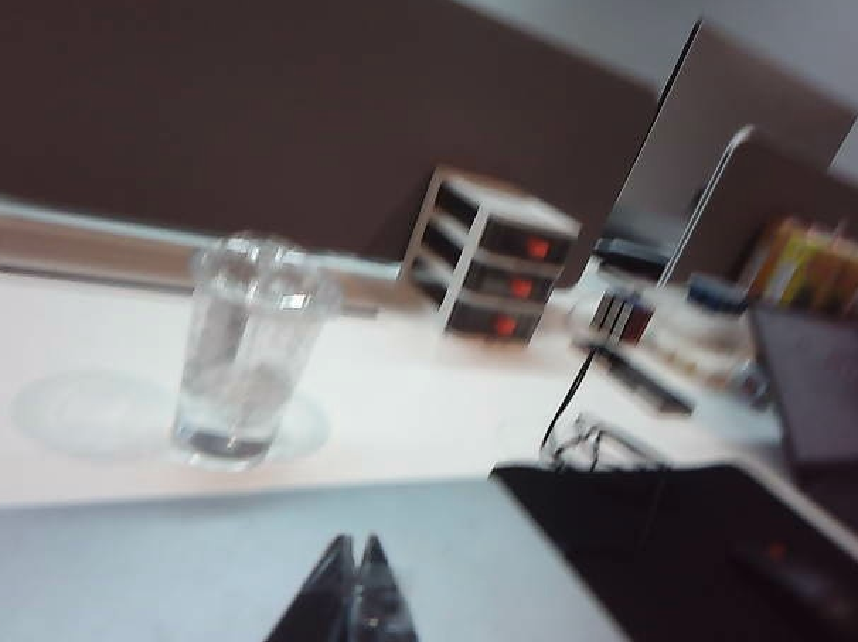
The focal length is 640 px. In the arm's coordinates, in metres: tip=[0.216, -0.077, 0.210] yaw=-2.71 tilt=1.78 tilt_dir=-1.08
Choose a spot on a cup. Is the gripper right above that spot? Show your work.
Cup: at (264, 303)
Going straight down, the gripper lands: below the picture
Error right in the picture ≈ -0.063 m
Error up in the picture ≈ 0.264 m
Picture right, in the arm's axes = (cos(yaw), sin(yaw)) = (cos(-2.71), sin(-2.71)) = (-0.908, -0.418)
Picture up, in the arm's axes = (-sin(yaw), cos(yaw)) = (0.418, -0.908)
Move = error right × picture right + error up × picture up = -0.063 × (-0.908, -0.418) + 0.264 × (0.418, -0.908) = (0.168, -0.213) m
Goal = tip + move = (0.216, -0.077) + (0.168, -0.213) = (0.384, -0.290) m
Length of the move = √(0.168² + (-0.213)²) = 0.271 m
Lined up (within 0.02 m)? 0.271 ≥ 0.02, so no
